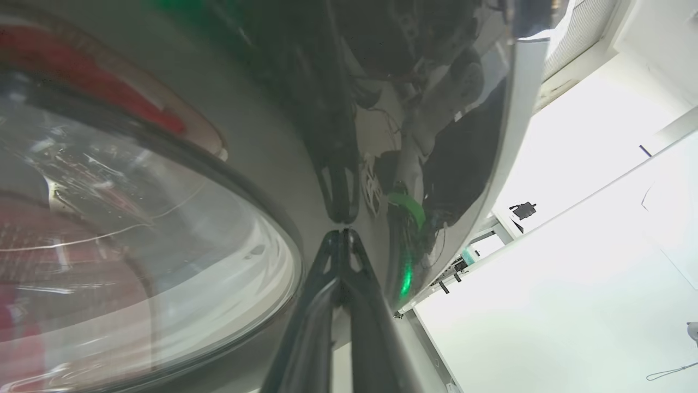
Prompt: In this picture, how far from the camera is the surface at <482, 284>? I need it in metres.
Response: 1.365 m.

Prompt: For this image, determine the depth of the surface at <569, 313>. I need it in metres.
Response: 1.144 m.

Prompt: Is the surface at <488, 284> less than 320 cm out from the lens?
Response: Yes.

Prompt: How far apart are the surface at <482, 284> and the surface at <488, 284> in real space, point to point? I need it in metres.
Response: 0.029 m.

